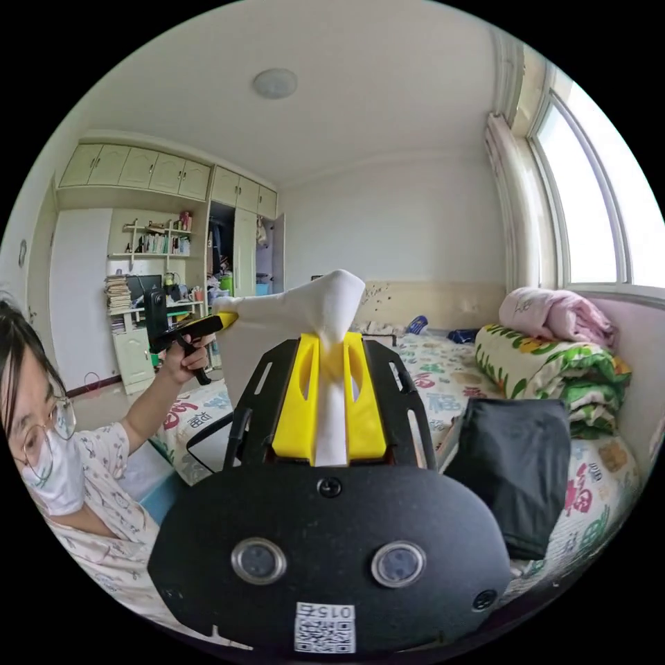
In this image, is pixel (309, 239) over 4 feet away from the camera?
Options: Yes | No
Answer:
Yes
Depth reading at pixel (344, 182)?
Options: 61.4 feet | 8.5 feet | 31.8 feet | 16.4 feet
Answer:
8.5 feet
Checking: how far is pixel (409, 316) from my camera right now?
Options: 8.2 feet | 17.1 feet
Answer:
8.2 feet
